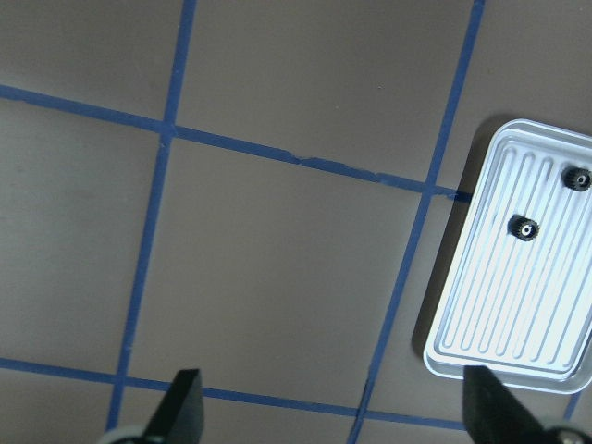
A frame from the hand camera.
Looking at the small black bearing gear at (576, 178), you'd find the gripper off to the left in this shot.
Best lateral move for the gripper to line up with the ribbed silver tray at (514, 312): right.
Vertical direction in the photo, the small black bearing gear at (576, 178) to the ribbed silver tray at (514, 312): down.
